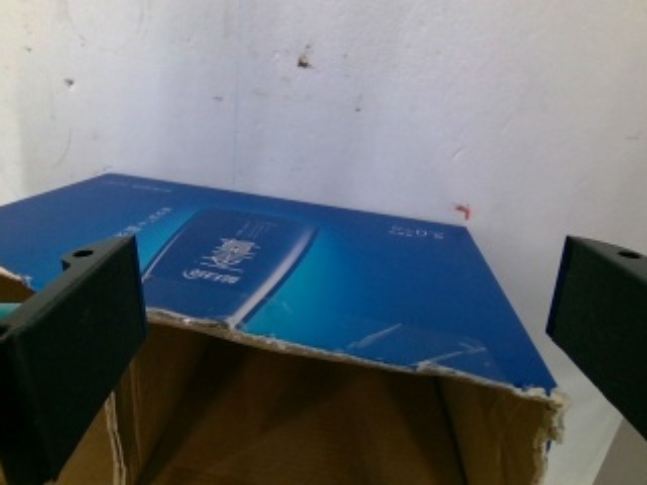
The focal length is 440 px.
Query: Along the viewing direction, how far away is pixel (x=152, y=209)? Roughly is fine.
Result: 23 cm.
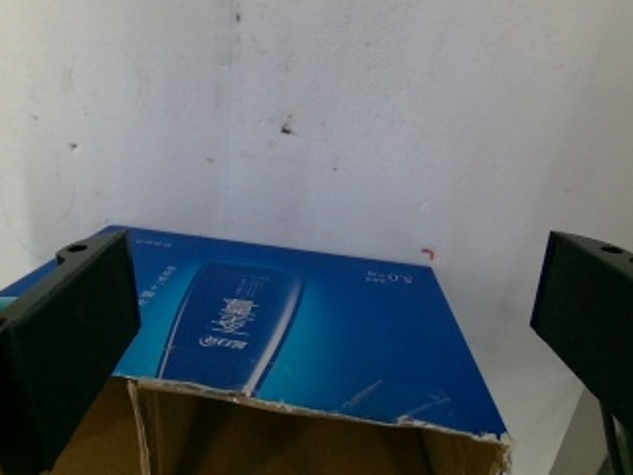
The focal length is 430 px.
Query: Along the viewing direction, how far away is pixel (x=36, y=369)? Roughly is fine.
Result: 6 cm.
